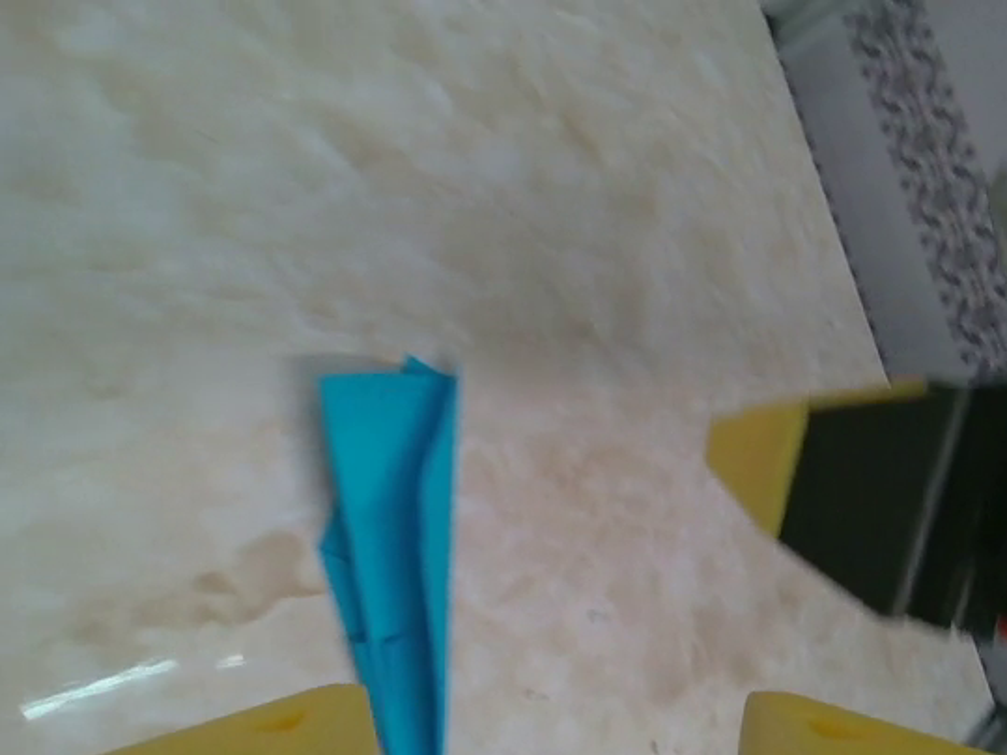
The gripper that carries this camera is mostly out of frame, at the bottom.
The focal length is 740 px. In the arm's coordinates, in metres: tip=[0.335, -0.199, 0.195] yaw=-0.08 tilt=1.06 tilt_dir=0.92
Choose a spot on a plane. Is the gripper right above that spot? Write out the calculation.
Plane: pixel (393, 582)
Where the gripper would land: (135, 726)
Gap right in the picture ≈ 0.078 m
Gap up in the picture ≈ 0.053 m
Picture right, in the arm's axes = (cos(yaw), sin(yaw)) = (cos(-0.08), sin(-0.08)) = (0.997, -0.080)
Picture up, in the arm's axes = (-sin(yaw), cos(yaw)) = (0.080, 0.997)
Move = gap right × picture right + gap up × picture up = 0.078 × (0.997, -0.080) + 0.053 × (0.080, 0.997) = (0.082, 0.047) m
Target = tip + move = (0.335, -0.199) + (0.082, 0.047) = (0.417, -0.152) m
Length of the move = √(0.082² + 0.047²) = 0.095 m
Lined up (within 0.02 m)? 0.095 ≥ 0.02, so no
